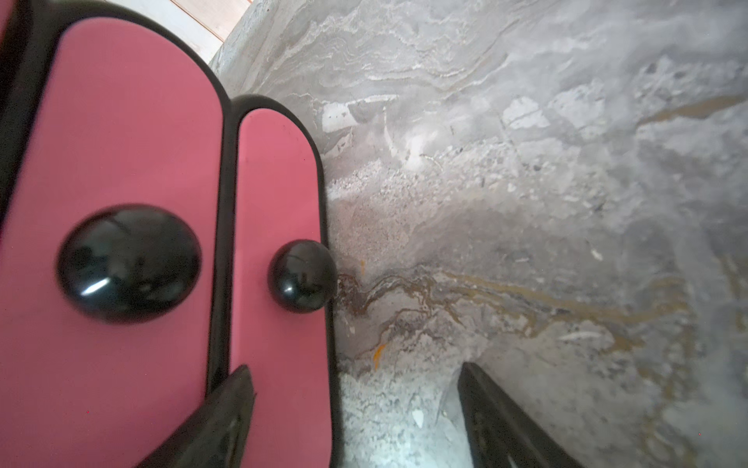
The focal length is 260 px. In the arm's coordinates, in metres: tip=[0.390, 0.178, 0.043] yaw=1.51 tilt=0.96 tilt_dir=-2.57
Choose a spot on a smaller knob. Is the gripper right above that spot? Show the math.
Smaller knob: pixel (300, 275)
Spot straight below the gripper: (404, 365)
Gap right in the picture ≈ -0.024 m
Gap up in the picture ≈ 0.036 m
Picture right, in the arm's axes = (cos(yaw), sin(yaw)) = (cos(1.51), sin(1.51)) = (0.061, 0.998)
Picture up, in the arm's axes = (-sin(yaw), cos(yaw)) = (-0.998, 0.061)
Move = gap right × picture right + gap up × picture up = -0.024 × (0.061, 0.998) + 0.036 × (-0.998, 0.061) = (-0.037, -0.022) m
New position = tip + move = (0.390, 0.178) + (-0.037, -0.022) = (0.353, 0.156) m
Distance to move = √((-0.037)² + (-0.022)²) = 0.043 m
Lined up (within 0.02 m)? 0.043 ≥ 0.02, so no
